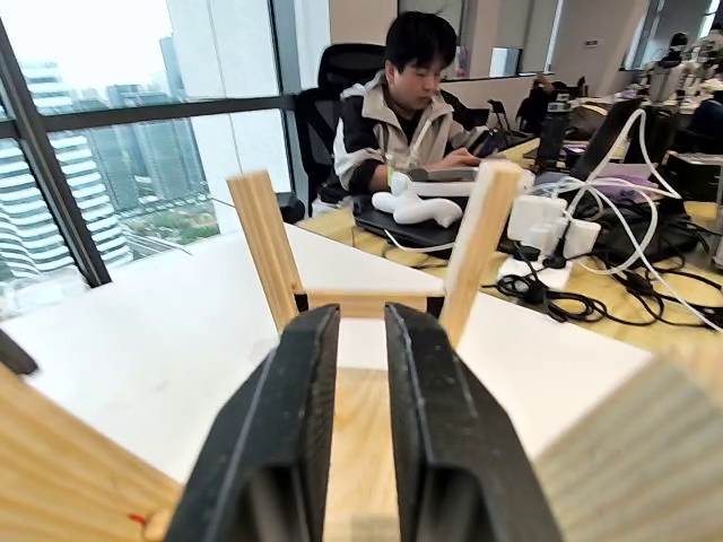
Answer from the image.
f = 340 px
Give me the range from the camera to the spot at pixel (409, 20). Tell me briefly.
Close to 0.970 meters.

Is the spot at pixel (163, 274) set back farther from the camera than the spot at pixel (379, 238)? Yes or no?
no

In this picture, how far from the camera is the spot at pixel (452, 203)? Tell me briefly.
Looks like 0.670 meters.

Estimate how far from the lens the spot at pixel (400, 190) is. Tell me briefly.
Looks like 0.754 meters.

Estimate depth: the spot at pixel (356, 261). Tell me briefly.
Maybe 0.615 meters.

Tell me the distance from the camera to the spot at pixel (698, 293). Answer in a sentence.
I'd estimate 0.510 meters.

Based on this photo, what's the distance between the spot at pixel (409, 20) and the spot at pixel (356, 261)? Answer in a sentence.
My estimate is 0.808 meters.

